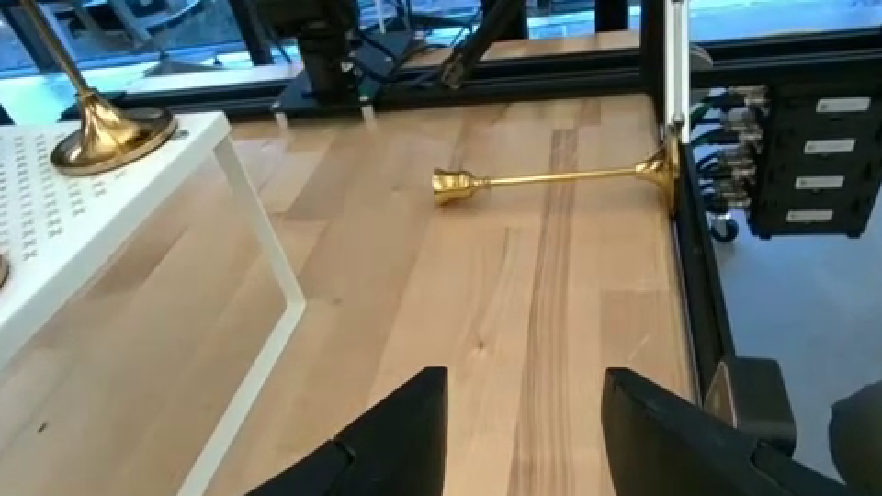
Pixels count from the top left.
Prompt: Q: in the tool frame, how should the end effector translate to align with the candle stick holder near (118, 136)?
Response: I'd say 20 cm left and 2 cm up.

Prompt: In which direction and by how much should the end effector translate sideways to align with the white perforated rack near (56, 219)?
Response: Close to 20 cm left.

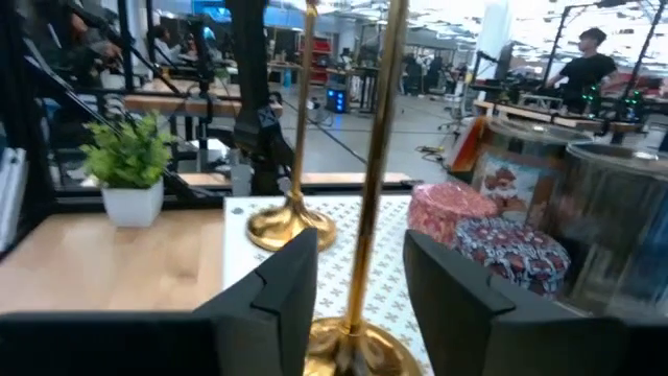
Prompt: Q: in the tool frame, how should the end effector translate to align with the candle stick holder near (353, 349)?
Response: I'd say 0 cm left and 5 cm down.

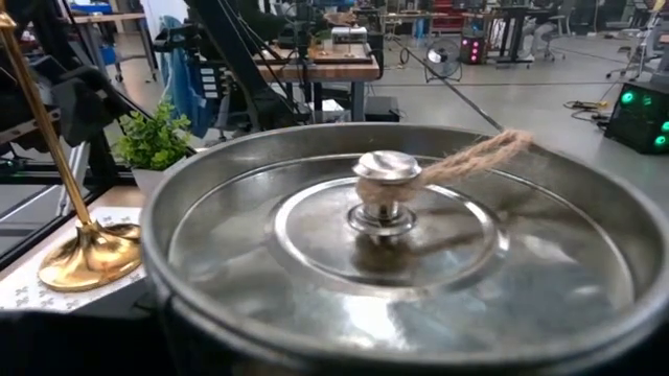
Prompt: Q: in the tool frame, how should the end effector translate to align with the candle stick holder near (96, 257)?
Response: I'd say 16 cm left and 6 cm down.

